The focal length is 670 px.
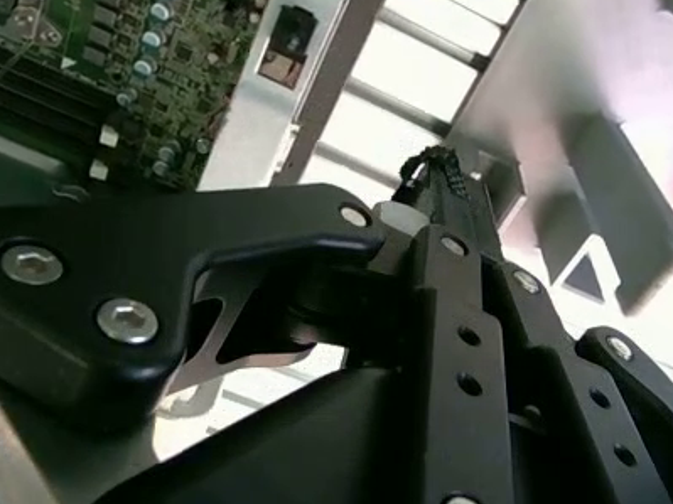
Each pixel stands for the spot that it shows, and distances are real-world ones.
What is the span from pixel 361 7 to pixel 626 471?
263 millimetres

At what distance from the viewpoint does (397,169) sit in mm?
365

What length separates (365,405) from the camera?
0.279 ft

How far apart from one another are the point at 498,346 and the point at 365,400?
0.076ft

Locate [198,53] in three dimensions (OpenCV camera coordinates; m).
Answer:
(-0.065, -0.094, 0.321)

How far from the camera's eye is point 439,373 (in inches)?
3.32

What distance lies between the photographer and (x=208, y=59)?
322 millimetres

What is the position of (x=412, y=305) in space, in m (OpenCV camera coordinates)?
(0.012, 0.008, 0.102)

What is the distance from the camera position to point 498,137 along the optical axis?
343 mm

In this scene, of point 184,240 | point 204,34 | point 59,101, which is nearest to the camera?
point 184,240

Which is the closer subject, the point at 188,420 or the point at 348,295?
the point at 348,295

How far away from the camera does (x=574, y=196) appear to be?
1.157ft

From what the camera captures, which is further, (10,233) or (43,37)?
(43,37)

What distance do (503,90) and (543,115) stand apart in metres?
0.025

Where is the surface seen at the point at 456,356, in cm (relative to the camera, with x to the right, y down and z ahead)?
(1.6, 1.4, 8.9)

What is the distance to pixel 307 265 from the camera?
0.110 metres

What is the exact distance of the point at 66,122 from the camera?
346 millimetres

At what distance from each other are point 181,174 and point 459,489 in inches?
12.26

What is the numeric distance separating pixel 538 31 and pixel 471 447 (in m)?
0.282

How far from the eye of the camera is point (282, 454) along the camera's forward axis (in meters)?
0.073

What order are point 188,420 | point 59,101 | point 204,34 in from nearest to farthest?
point 188,420
point 204,34
point 59,101

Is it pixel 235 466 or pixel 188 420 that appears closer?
pixel 235 466

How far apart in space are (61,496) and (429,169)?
116 millimetres
